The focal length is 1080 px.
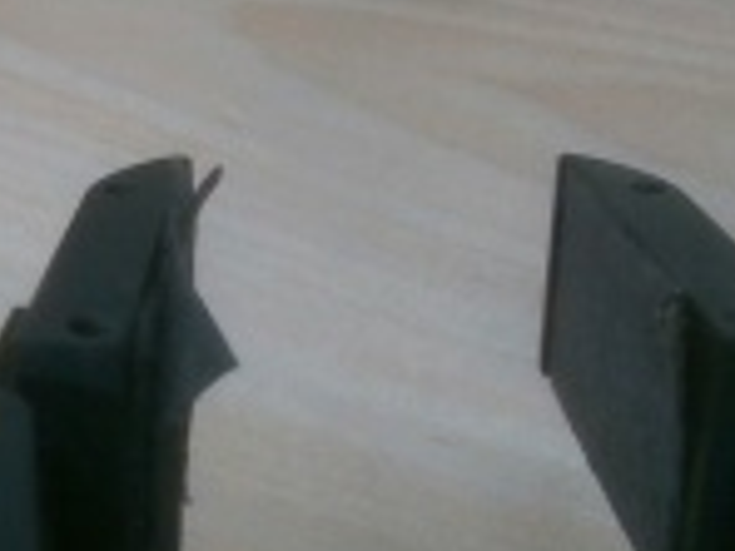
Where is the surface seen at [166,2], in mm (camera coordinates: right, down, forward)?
(-36, -48, 186)

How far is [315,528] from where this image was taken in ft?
0.49

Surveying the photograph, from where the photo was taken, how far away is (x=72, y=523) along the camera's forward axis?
7.6 centimetres

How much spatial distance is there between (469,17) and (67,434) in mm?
122

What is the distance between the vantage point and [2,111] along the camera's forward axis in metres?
0.18

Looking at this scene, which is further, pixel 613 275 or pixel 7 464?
pixel 613 275

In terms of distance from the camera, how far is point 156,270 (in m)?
0.09

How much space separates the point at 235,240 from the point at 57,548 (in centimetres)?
9.4

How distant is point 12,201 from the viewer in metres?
0.17

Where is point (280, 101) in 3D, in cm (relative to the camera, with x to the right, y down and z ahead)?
(-1.5, -2.9, 17.5)

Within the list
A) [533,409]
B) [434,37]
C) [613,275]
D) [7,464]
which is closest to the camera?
[7,464]

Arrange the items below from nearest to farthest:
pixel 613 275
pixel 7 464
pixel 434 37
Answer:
pixel 7 464, pixel 613 275, pixel 434 37

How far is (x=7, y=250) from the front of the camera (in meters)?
0.17

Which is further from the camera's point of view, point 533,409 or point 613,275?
point 533,409

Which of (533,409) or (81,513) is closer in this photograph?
(81,513)

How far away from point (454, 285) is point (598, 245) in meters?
0.07

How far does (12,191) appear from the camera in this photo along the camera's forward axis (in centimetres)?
17.5

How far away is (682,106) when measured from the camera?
6.53 inches

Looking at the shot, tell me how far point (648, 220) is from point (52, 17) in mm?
132

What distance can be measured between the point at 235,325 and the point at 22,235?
0.04 metres

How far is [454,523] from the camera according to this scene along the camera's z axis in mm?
148

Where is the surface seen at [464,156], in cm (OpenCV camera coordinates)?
(1.5, -1.9, 16.7)

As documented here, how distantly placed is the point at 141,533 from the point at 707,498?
4.0 cm
